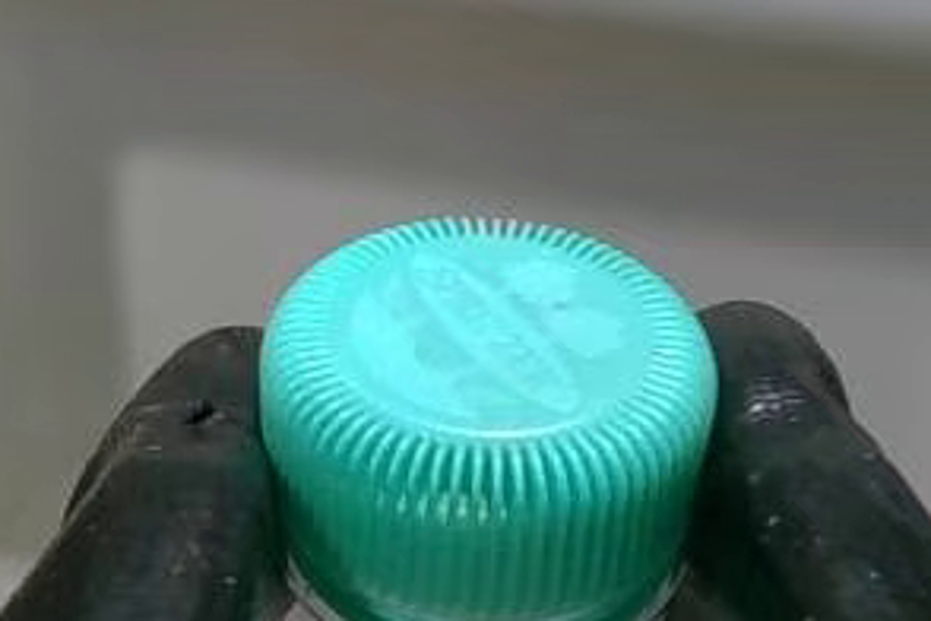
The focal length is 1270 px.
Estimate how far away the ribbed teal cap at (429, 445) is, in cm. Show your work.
Actual span: about 2.8 cm
Edge pixels: (267, 445), (701, 445)
Span in pixels = 701 - 267 = 434 px
Distance = focal length * actual span / span in pixels = 1270 * 2.8 / 434 = 8.2 cm
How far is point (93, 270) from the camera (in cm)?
37.1
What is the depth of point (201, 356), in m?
0.095
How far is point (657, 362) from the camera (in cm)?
8.3
